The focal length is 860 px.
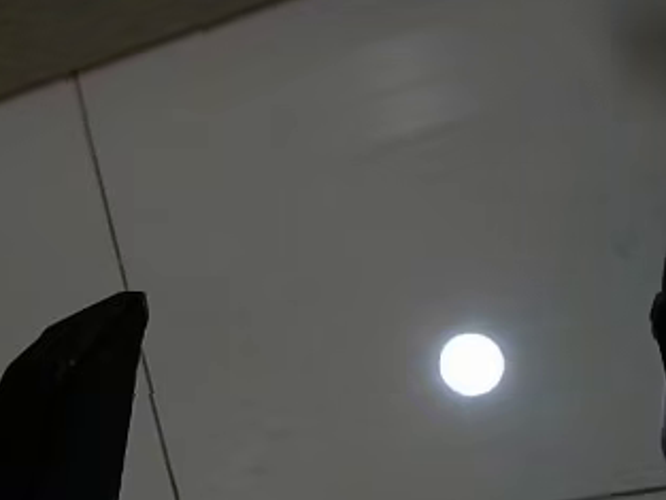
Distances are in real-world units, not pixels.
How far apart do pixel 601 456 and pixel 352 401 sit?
18.2cm

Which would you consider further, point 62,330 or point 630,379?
point 630,379

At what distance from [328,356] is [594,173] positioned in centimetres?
23.4

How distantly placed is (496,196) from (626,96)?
0.110 m

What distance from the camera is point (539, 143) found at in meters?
0.580

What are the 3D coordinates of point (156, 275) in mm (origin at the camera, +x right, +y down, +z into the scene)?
(-141, 21, 667)

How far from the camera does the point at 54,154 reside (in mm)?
678

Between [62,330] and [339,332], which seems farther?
[339,332]

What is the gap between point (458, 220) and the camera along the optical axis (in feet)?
1.968

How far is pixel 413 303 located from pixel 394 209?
70 mm

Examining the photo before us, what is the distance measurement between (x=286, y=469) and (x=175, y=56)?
330mm

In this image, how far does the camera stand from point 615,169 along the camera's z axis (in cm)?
56.9

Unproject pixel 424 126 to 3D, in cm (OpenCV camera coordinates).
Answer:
(6.4, -8.8, 59.9)

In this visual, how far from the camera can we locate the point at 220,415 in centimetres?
66.0

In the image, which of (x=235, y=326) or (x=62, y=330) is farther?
(x=235, y=326)

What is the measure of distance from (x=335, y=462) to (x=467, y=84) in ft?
0.975

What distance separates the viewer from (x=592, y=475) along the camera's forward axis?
1.931 feet

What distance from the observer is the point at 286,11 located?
617mm

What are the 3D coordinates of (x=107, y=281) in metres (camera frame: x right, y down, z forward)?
(-0.183, 0.026, 0.676)

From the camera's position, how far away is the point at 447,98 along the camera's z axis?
593 millimetres

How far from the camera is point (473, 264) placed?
1.970ft
